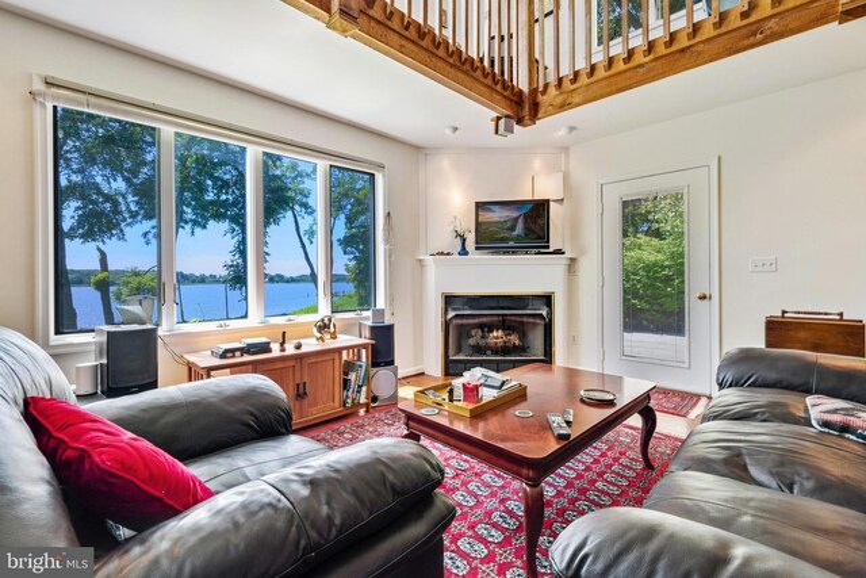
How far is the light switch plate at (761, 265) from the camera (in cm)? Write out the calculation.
Opposite edges: (749, 265), (777, 264)
True span across the line of sight ~ 23.0 cm
Apparent span = sqrt((777 - 749)**2 + (265 - 264)**2) = 28 px
Focal length ~ 400 px
Distance from the camera = focal length * true span / apparent span = 400 * 23.0 / 28 = 328.6 cm
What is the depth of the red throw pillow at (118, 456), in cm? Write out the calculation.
Opposite edges: (24, 401), (211, 497)
True span across the line of sight ~ 42.1 cm
Apparent span = sqrt((211 - 24)**2 + (497 - 401)**2) = 210 px
Distance from the camera = focal length * true span / apparent span = 400 * 42.1 / 210 = 80.2 cm
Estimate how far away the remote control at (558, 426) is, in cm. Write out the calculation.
Opposite edges: (552, 412), (565, 440)
True span across the line of sight ~ 12.2 cm
Apparent span = sqrt((565 - 552)**2 + (440 - 412)**2) = 31 px
Distance from the camera = focal length * true span / apparent span = 400 * 12.2 / 31 = 157.4 cm
